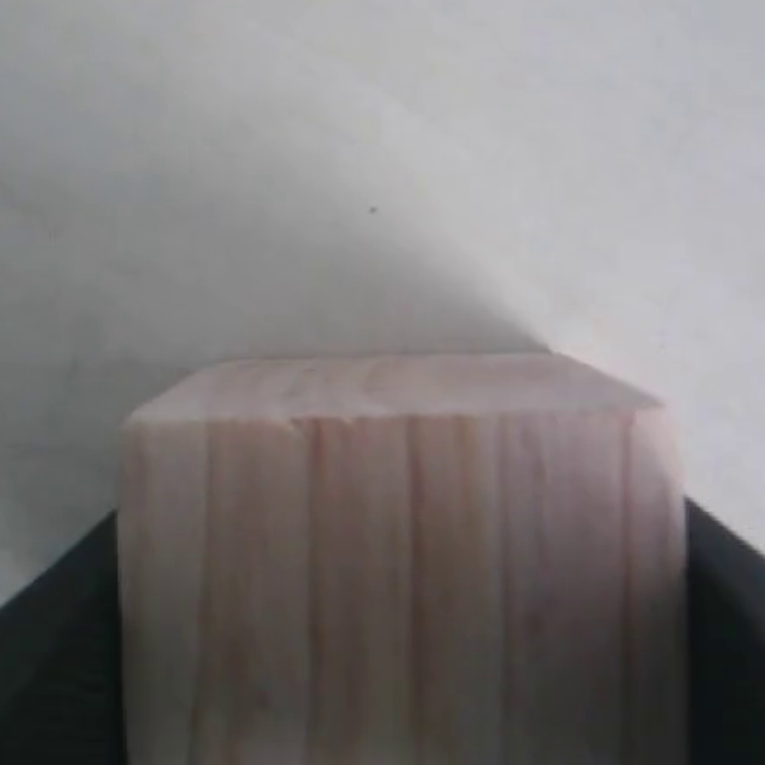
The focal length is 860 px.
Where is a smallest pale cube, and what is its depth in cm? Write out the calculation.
Location: (403, 561)
Edge pixels: (120, 560), (683, 560)
Apparent span = 683 - 120 = 563 px
True span ≈ 5.6 cm
Depth = focal length * true span / apparent span = 860 * 5.6 / 563 = 8.6 cm
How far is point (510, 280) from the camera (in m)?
0.15
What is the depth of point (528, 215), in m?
0.15
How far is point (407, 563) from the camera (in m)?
0.09
